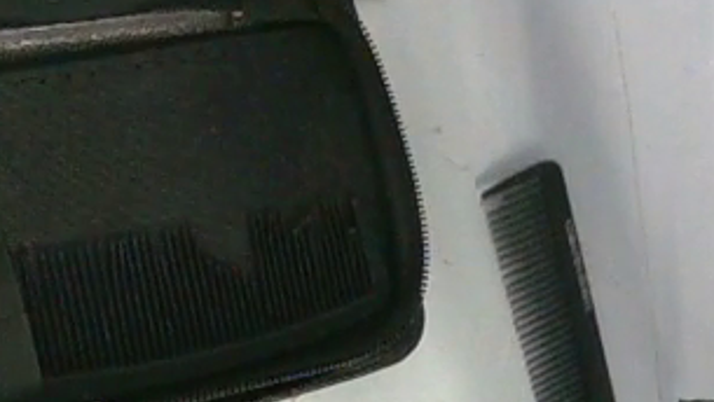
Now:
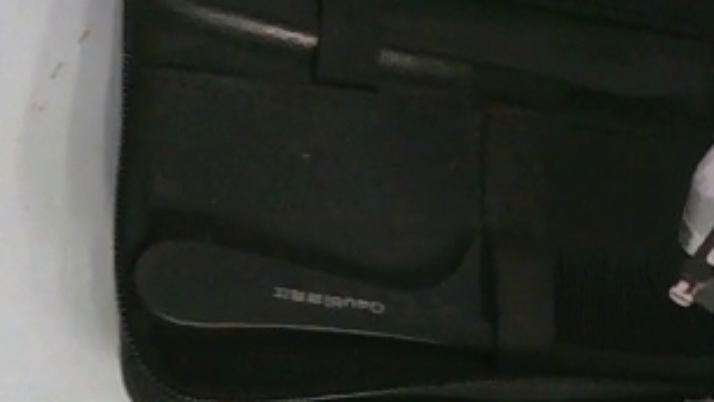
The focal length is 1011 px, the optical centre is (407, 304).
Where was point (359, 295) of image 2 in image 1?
out of view
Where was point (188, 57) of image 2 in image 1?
out of view
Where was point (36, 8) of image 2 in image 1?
out of view
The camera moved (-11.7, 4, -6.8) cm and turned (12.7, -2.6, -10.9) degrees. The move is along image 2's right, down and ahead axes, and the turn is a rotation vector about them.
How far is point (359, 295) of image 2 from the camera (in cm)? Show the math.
Same point in image 1: out of view, so can't triangulate
Depth: about 26.2 cm
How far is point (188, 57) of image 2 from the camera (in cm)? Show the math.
Same point in image 1: out of view, so can't triangulate
Depth: about 25.4 cm
